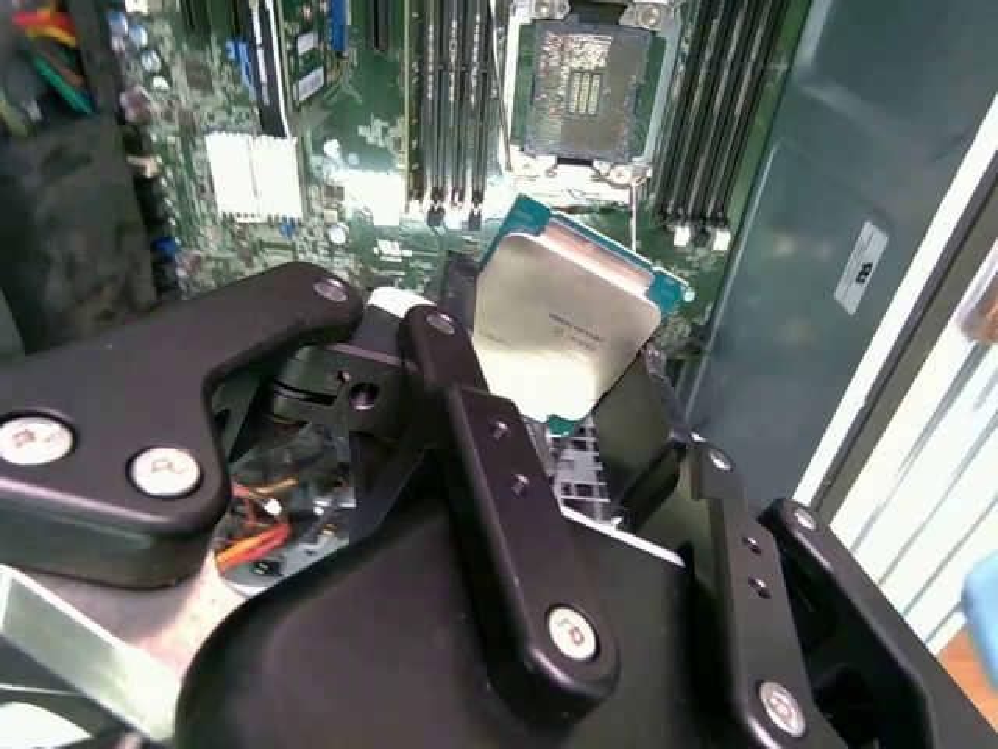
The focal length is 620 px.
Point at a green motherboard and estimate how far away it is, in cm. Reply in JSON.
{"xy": [371, 178], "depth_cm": 31.4}
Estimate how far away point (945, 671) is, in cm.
8.9
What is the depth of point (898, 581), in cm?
50.8
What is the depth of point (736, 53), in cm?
27.4
